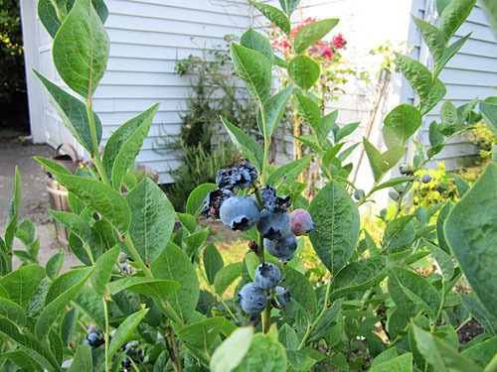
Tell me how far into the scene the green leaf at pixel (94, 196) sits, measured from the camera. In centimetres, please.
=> 20.3 centimetres.
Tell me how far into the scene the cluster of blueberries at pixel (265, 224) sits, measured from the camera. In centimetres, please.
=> 21.6 centimetres.
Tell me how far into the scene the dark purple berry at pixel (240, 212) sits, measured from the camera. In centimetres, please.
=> 21.1 centimetres.
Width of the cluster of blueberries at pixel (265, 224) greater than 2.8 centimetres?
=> Yes.
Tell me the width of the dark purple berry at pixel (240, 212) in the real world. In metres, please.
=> 0.014 metres.
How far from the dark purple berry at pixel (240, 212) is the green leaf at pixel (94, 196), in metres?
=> 0.050 metres.
